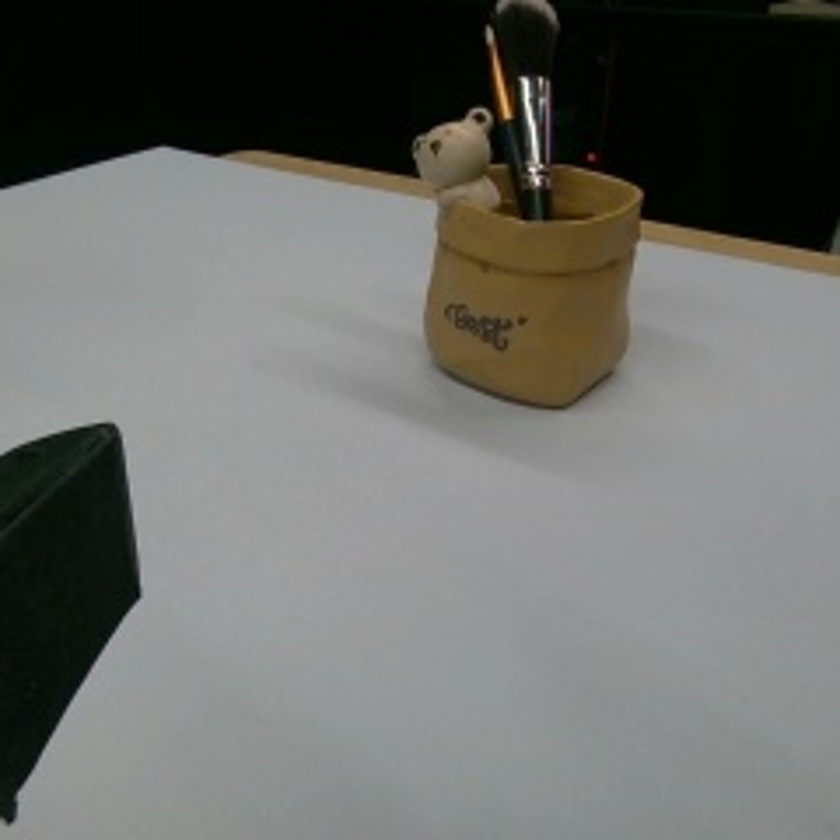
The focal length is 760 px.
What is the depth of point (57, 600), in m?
0.072
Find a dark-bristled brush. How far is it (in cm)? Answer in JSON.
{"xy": [533, 99], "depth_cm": 30.4}
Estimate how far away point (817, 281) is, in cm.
41.0
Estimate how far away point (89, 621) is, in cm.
7.8
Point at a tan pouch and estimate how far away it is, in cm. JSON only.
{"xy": [526, 288], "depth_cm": 27.7}
